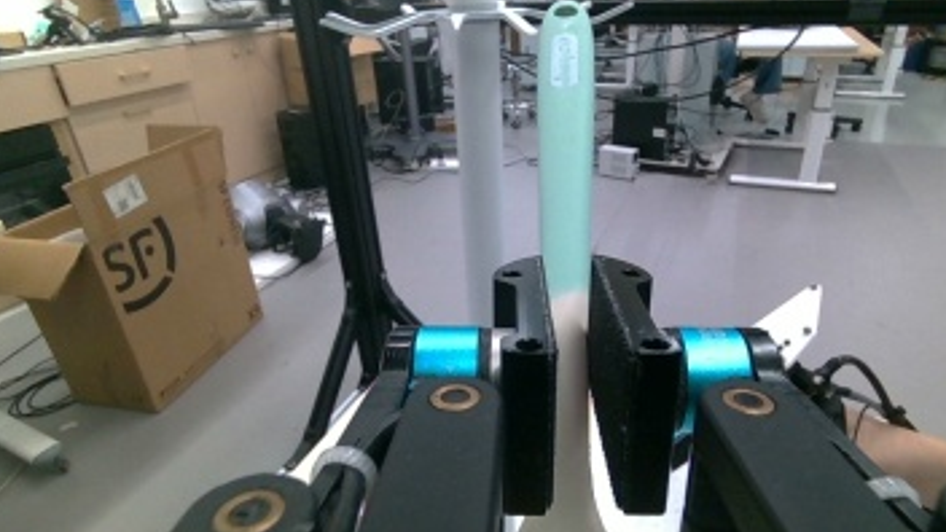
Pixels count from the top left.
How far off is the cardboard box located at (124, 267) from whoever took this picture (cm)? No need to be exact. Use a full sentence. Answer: Looking through the camera, the cardboard box located at (124, 267) is about 147 cm away.
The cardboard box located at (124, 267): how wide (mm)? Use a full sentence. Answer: The real-world width of the cardboard box located at (124, 267) is close to 642 mm.
